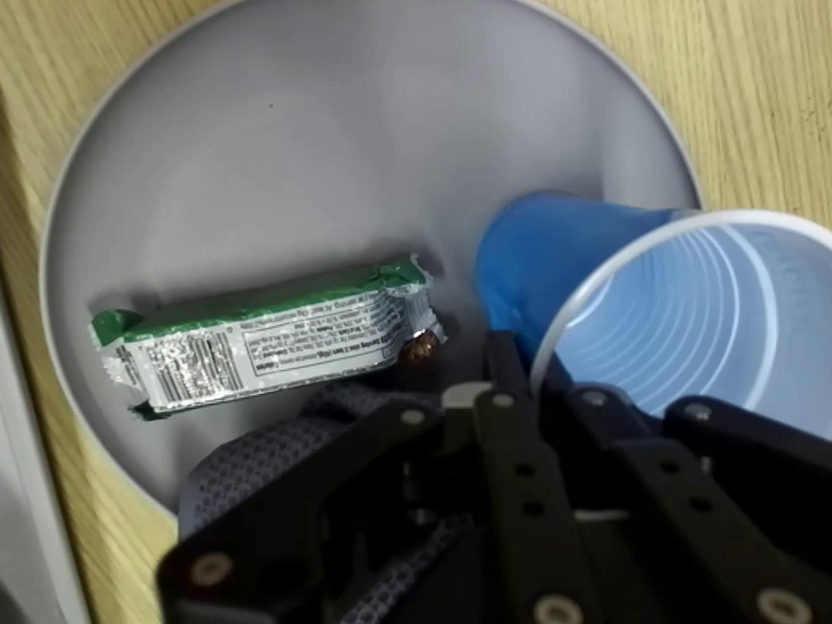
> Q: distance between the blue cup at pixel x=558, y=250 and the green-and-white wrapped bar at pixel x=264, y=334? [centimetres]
12 centimetres or so.
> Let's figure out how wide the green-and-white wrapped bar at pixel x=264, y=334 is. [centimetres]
Best guess: 4 centimetres.
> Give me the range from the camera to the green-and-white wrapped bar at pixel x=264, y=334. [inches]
It's 9 inches away.
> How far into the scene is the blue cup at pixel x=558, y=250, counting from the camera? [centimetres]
Maybe 17 centimetres.
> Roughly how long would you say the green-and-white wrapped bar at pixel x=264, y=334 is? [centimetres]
It's about 13 centimetres long.
